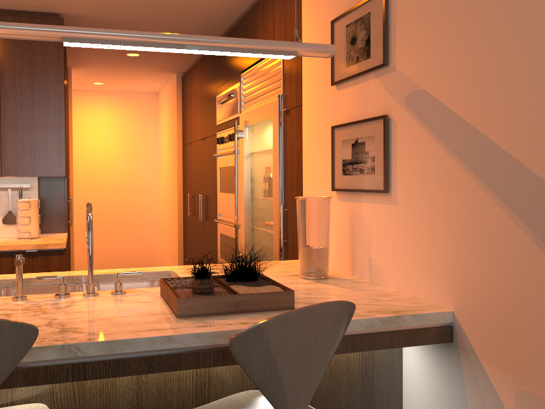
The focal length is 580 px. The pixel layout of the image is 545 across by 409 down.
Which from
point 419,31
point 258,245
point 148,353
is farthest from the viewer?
point 258,245

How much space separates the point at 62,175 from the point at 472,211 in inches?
131

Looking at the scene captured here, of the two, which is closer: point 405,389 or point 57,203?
point 405,389

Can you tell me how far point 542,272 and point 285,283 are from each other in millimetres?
1092

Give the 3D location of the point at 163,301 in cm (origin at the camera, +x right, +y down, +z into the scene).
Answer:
(-38, 34, 203)

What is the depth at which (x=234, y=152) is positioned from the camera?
4.27 metres

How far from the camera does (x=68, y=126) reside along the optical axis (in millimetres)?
5961

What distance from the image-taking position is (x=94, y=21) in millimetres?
4487

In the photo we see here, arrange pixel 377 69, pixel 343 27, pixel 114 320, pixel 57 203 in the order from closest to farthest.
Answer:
pixel 114 320
pixel 377 69
pixel 343 27
pixel 57 203

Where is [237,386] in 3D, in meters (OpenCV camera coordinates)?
(-0.12, 0.62, 1.98)

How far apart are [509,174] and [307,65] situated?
1577 millimetres

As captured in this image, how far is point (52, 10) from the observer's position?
4.18 meters

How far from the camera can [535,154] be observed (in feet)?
5.04

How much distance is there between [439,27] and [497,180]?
1.88ft

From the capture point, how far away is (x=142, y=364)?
5.15ft

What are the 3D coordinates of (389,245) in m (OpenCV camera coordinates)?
(0.45, 0.16, 2.25)

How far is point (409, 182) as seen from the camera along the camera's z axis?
2111 mm

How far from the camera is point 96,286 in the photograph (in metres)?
2.61

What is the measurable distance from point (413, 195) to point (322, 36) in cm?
109

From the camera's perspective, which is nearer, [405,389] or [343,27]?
[405,389]

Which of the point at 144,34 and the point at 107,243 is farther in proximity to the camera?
the point at 107,243

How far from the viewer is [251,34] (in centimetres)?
405

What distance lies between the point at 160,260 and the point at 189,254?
1953 millimetres
